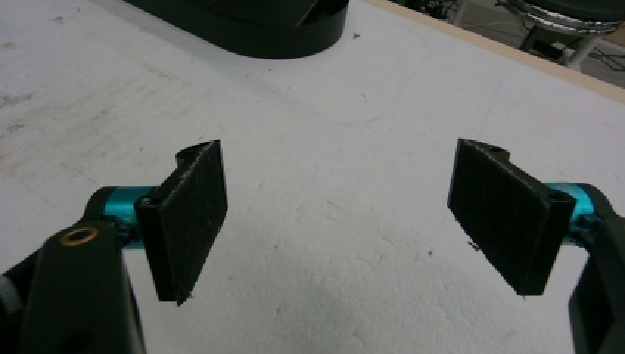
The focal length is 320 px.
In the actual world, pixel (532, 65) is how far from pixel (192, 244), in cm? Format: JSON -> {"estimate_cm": 37.0}
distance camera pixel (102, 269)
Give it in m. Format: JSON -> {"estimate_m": 0.058}
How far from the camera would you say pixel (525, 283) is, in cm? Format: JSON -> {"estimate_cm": 8.0}
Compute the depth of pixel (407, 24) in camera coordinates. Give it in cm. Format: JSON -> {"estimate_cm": 34.4}
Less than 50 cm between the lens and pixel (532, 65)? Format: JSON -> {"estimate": true}
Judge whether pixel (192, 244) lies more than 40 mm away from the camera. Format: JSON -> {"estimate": true}
